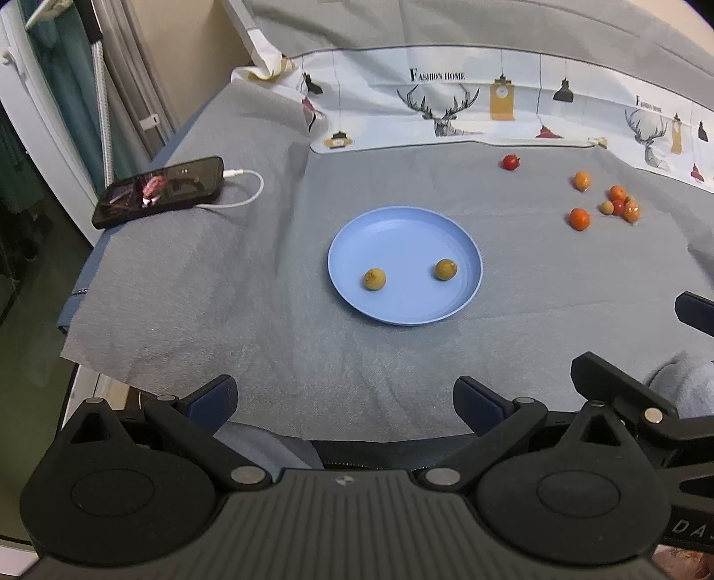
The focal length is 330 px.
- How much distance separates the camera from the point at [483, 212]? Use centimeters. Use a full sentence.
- The z-distance from the camera to the point at [483, 212] is 48.7 cm.
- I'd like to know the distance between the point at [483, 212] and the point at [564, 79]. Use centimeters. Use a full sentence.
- The distance from the point at [483, 212] to the point at [564, 79] is 46.9 cm.
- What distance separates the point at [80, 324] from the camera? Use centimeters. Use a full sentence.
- The range from the camera to the point at [80, 324] is 22.3 cm.
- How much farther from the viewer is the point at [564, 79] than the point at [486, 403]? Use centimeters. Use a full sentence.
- Subtracting the depth of the point at [486, 403] from that of the point at [564, 79] gives 41.1 cm.
